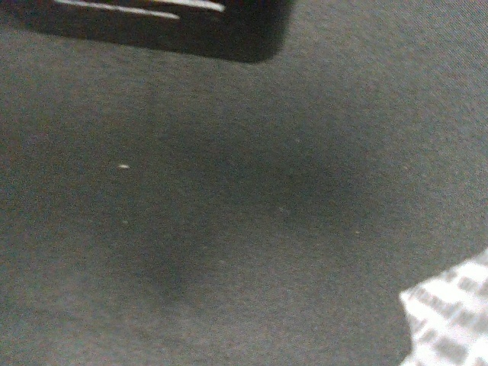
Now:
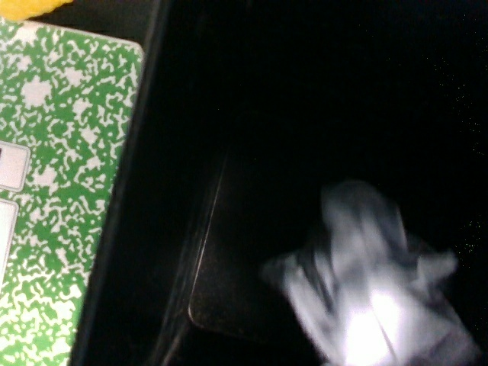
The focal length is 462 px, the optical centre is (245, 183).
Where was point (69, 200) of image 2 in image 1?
out of view
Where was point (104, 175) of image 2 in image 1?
out of view
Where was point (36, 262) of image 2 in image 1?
out of view
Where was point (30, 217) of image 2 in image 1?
out of view
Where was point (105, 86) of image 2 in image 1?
out of view
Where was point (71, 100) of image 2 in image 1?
out of view
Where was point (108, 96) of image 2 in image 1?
out of view
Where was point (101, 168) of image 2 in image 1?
out of view
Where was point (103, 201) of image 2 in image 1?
out of view
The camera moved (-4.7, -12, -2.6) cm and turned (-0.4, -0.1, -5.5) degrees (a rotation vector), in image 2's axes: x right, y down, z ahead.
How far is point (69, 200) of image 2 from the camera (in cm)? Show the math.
Same point in image 1: out of view, so can't triangulate
Estimated depth ≈ 18.2 cm
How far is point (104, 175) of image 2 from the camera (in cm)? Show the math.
Same point in image 1: out of view, so can't triangulate
Estimated depth ≈ 18.1 cm
